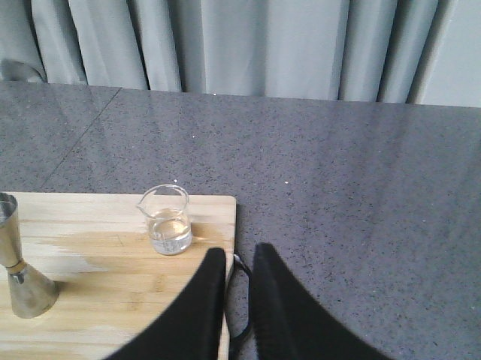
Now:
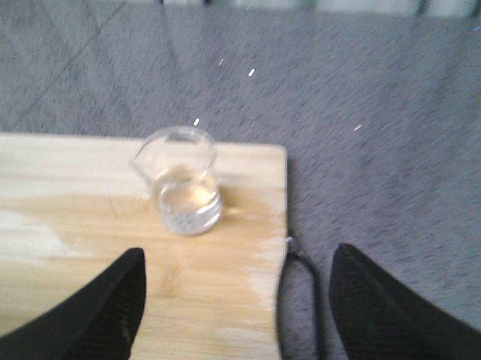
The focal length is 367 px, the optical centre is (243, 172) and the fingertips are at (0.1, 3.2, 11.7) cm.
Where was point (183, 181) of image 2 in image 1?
[168, 219]
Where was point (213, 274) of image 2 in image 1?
[186, 277]
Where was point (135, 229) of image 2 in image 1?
[135, 252]
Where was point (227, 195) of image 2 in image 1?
[195, 229]
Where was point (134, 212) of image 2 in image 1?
[134, 241]
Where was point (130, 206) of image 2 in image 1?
[131, 238]
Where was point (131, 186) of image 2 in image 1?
[132, 225]
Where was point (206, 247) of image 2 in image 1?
[181, 261]
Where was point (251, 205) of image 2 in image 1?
[211, 234]
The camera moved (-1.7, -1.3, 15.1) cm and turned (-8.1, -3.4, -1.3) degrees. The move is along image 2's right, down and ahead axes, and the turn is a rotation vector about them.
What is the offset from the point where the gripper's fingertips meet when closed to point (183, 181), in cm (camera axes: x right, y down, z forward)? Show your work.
Match in image 1: (168, 219)
Lens distortion: small
Without the rotation = (168, 219) rotated by (8.1, 3.4, 1.3) degrees = (191, 165)
Parallax in y = 165 - 181 = -16 px
Pixels from centre = 165 - 172 = -7 px
Depth = (focal length * move down - pixels from centre * move ahead) / parallax = (367 * (-1.3) - (-7) * 15.1) / (-16) = (-477.1 - (-105.7)) / (-16) = -371.4 / (-16) = 23.2 cm
Right of the camera = (x - centre x) * depth / focal length = (183 - 243) * 23.2 / 367 = -3.8 cm
Down from the camera = (y - centre y) * depth / focal length = (181 - 172) * 23.2 / 367 = 0.6 cm
From the fingertips = (right, down, depth) - fingertips = (-3.8, 0.6, 23.2) - (0.1, 3.2, 11.7) = (-3.9, -2.6, 11.5) cm
Is that point where the fingertips would close? no
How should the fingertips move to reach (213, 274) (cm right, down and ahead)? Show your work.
Match in image 1: (186, 277)
Lens distortion: small
Without the rotation = (186, 277) rotated by (8.1, 3.4, 1.3) degrees = (208, 221)
Parallax in y = 221 - 274 = -53 px
Pixels from centre = 221 - 172 = 49 px
Depth = (focal length * move down - pixels from centre * move ahead) / parallax = (367 * (-1.3) - 49 * 15.1) / (-53) = (-477.1 - 739.9) / (-53) = -1217 / (-53) = 23.0 cm
Right of the camera = (x - centre x) * depth / focal length = (213 - 243) * 23.0 / 367 = -1.9 cm
Down from the camera = (y - centre y) * depth / focal length = (274 - 172) * 23.0 / 367 = 6.4 cm
From the fingertips = (right, down, depth) - fingertips = (-1.9, 6.4, 23.0) - (0.1, 3.2, 11.7) = (-2.0, 3.2, 11.3) cm
Is that point where the fingertips would close? no
